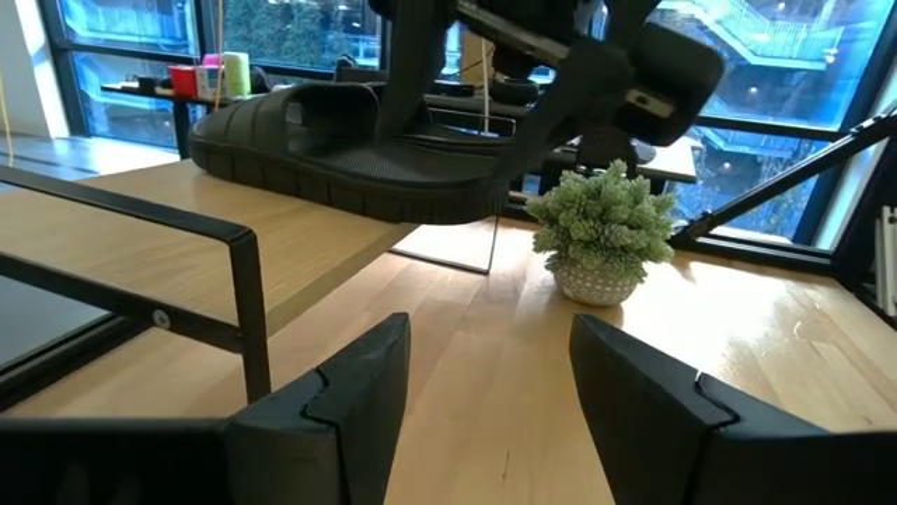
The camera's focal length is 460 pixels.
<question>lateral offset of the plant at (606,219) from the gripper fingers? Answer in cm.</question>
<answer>From here, 13.9 centimetres to the right.</answer>
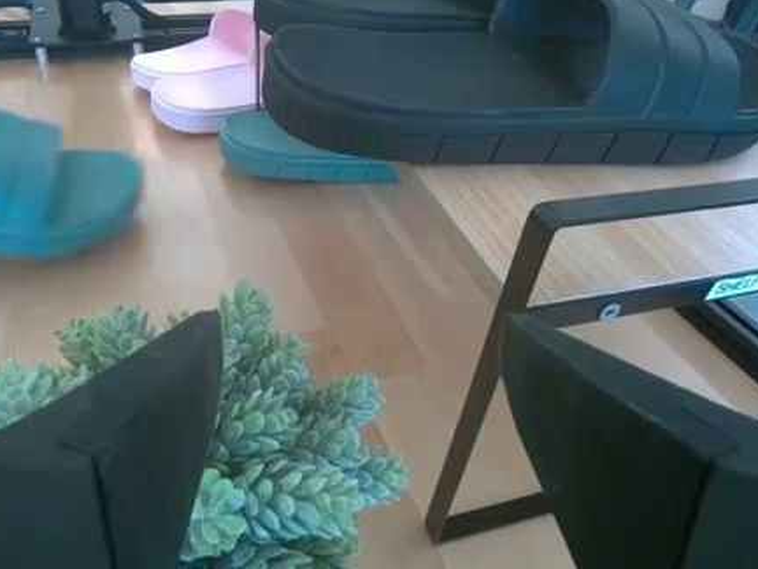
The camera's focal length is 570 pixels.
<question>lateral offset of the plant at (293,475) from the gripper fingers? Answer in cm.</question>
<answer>From here, 1.6 centimetres to the left.</answer>
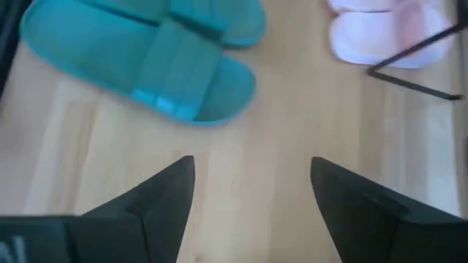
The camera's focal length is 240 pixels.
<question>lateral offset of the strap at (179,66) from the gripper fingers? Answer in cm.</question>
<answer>From here, 6.6 centimetres to the left.</answer>
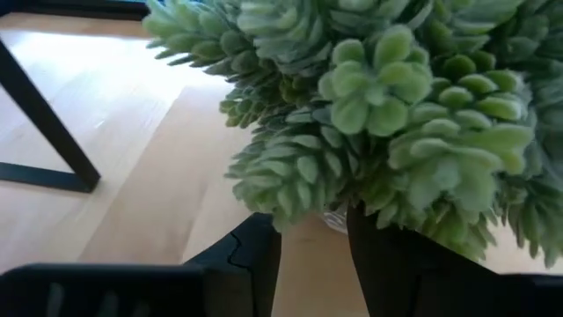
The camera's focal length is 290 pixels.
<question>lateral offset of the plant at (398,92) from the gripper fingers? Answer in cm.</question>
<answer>From here, 1.3 centimetres to the right.</answer>
